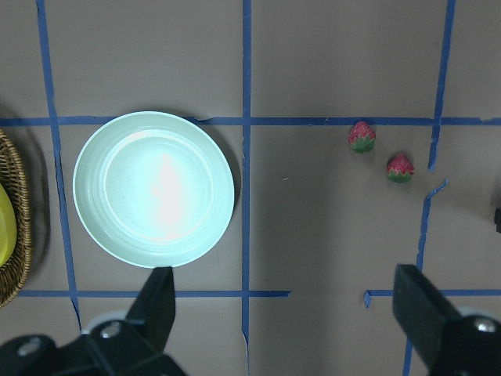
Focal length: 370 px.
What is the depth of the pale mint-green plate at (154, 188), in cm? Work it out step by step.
Real span: about 19.5 cm
Opposite edges: (72, 189), (234, 189)
Apparent span = 234 - 72 = 162 px
Depth = focal length * real span / apparent span = 370 * 19.5 / 162 = 44.5 cm
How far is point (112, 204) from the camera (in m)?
0.464
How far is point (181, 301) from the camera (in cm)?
50.6
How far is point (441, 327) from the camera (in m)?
0.108
